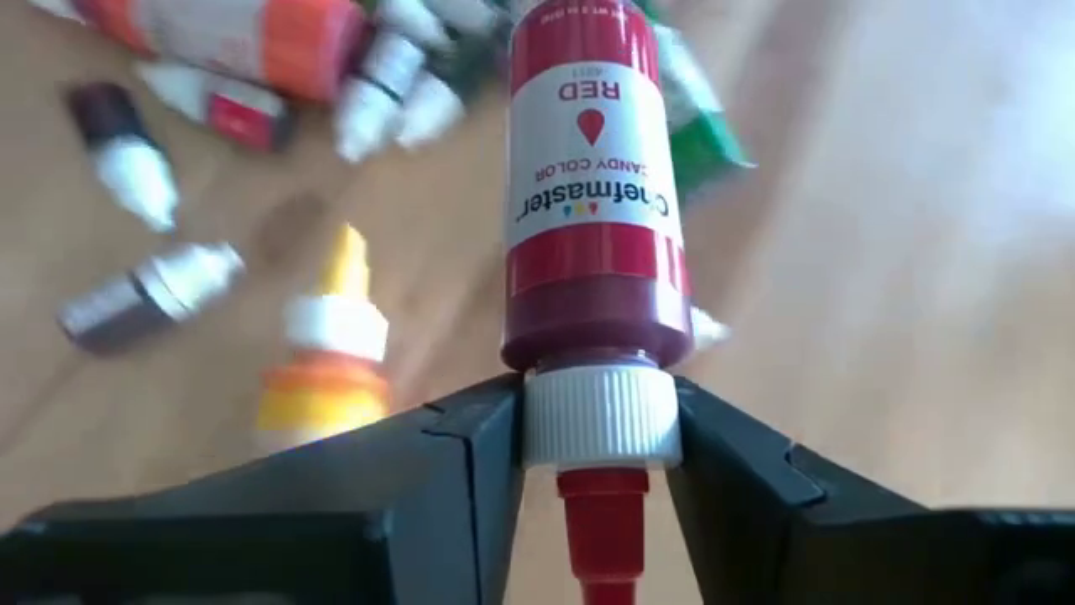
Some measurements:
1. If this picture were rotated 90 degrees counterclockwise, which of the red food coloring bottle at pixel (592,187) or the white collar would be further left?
the red food coloring bottle
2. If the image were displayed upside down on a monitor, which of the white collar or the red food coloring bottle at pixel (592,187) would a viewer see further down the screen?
the red food coloring bottle
